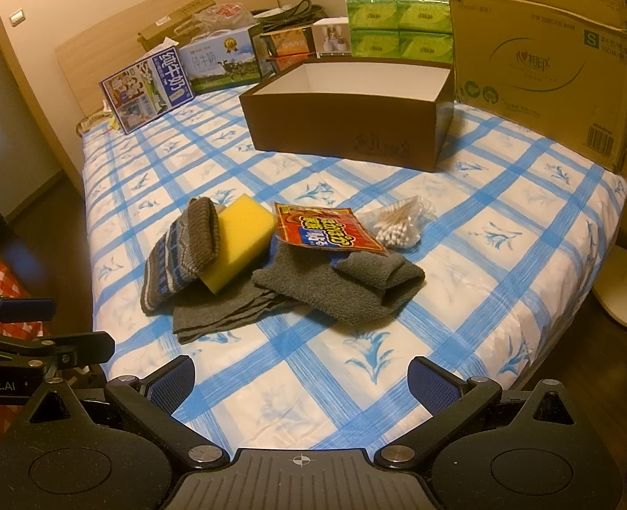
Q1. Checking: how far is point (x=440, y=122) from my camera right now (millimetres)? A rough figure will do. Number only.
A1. 447

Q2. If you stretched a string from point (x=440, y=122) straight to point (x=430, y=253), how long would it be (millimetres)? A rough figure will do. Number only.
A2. 226

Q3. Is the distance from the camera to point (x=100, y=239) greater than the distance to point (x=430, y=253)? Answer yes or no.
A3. Yes.

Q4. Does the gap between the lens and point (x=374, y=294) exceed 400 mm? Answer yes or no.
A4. No.

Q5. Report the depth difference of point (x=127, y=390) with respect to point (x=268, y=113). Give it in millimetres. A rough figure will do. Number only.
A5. -456

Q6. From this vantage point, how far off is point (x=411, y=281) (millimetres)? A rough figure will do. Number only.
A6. 327

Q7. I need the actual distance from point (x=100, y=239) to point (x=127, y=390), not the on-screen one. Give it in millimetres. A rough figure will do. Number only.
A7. 563

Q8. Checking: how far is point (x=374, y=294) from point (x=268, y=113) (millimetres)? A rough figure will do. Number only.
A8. 389

